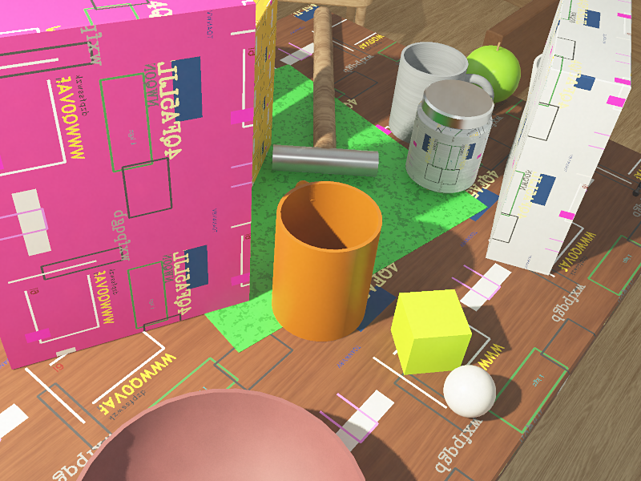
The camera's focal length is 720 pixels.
the jar at pixel x=449, y=135–the hammer at pixel x=324, y=119 distance ... 155 mm
proximity winner point x=350, y=313 vs the hammer at pixel x=324, y=119 ... point x=350, y=313
distant one of the mug at pixel x=323, y=276, the jar at pixel x=449, y=135 ... the jar
straight-line distance the box at pixel x=562, y=131 to the mug at pixel x=323, y=276 ... 228 mm
the box at pixel x=562, y=131 observed depth ... 580 mm
point x=507, y=356 z-depth ... 609 mm
point x=333, y=226 depth ... 618 mm
point x=593, y=431 depth ... 1560 mm
